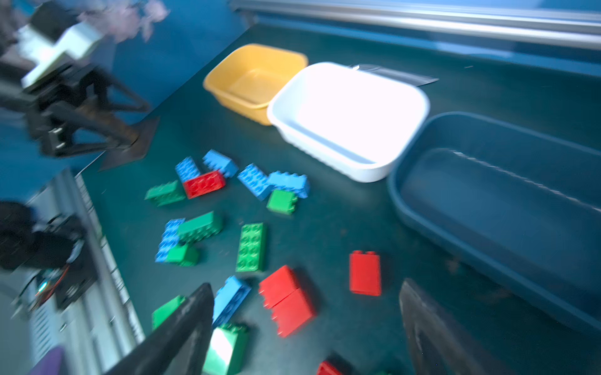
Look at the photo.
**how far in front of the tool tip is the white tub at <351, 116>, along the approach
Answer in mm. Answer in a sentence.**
The fingertips would come level with the white tub at <351, 116> after a forward move of 354 mm.

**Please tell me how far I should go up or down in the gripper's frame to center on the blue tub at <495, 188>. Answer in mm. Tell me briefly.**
It's 57 mm down.

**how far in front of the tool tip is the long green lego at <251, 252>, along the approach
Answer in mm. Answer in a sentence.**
The fingertips would come level with the long green lego at <251, 252> after a forward move of 164 mm.

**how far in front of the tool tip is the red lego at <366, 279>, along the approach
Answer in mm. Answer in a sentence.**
The fingertips would come level with the red lego at <366, 279> after a forward move of 102 mm.

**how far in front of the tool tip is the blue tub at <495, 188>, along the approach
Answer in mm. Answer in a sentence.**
The fingertips would come level with the blue tub at <495, 188> after a forward move of 177 mm.

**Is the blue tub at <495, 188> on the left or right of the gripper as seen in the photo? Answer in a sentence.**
Horizontally, the blue tub at <495, 188> is offset from the gripper to the right.

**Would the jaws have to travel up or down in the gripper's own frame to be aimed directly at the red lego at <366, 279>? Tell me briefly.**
Move the gripper down.

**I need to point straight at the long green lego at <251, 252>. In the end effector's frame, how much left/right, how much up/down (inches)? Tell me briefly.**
The gripper should go 2.8 in left and 5.8 in down.

